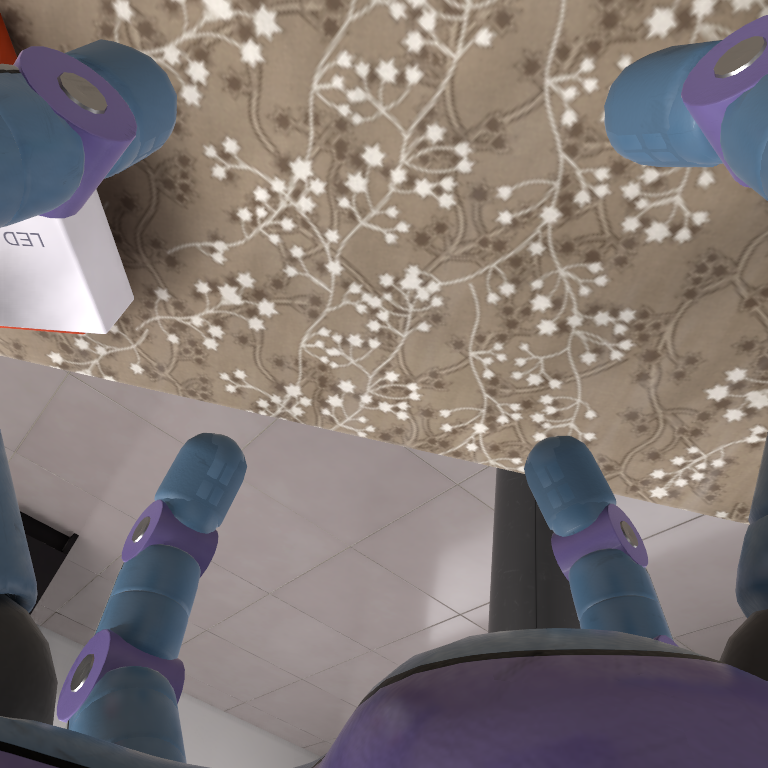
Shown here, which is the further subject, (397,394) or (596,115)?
(397,394)

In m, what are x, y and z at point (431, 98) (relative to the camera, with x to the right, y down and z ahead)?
(0.022, -0.131, 0.297)

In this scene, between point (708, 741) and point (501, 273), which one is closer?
point (708, 741)

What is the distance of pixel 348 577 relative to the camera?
79.96 inches

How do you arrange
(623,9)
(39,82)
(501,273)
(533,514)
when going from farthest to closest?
(533,514), (501,273), (623,9), (39,82)

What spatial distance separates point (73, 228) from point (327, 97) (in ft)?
0.439

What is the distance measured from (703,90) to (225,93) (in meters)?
0.258

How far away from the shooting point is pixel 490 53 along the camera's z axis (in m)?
0.281

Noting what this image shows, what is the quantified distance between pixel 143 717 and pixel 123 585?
4.2cm

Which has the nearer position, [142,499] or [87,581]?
[142,499]

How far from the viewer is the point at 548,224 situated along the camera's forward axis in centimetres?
32.8

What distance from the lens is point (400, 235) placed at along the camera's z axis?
13.64 inches

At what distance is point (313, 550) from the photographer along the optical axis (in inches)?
77.29

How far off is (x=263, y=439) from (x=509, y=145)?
142.3 centimetres

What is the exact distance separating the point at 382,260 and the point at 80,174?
0.261 meters

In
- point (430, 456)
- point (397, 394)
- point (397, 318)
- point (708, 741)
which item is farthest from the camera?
point (430, 456)

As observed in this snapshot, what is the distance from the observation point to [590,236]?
329 millimetres

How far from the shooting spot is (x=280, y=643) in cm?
242.1

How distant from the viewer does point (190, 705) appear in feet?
9.530

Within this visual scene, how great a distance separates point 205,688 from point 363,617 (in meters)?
1.114

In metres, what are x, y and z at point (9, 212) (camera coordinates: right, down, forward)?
(-0.054, -0.024, 0.093)

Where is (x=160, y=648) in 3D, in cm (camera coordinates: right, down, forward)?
(-5.6, 6.6, 16.2)

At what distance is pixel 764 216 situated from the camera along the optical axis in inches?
12.11
